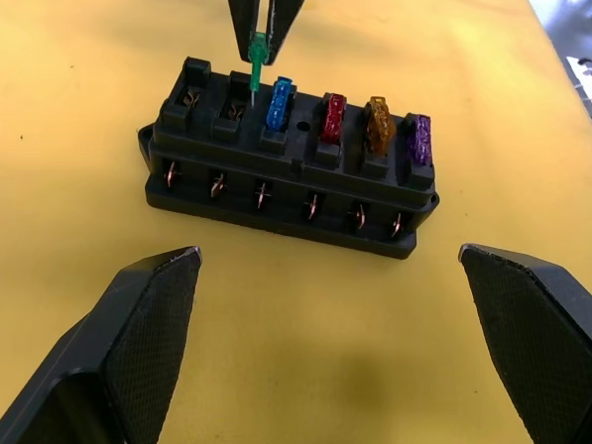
What's the distance from my viewpoint to the surface at (554, 423)? Answer in a sentence.

The z-distance from the camera to the surface at (554, 423) is 6.7 centimeters.

How much distance lies between the surface at (186, 177) and the surface at (396, 253), point to point? Answer in a sentence.

The direct distance between the surface at (186, 177) and the surface at (396, 253) works out to 7.4 centimeters.

Estimate depth: the surface at (396, 253). Answer in a sentence.

By my estimate, the surface at (396, 253) is 13.5 centimeters from the camera.

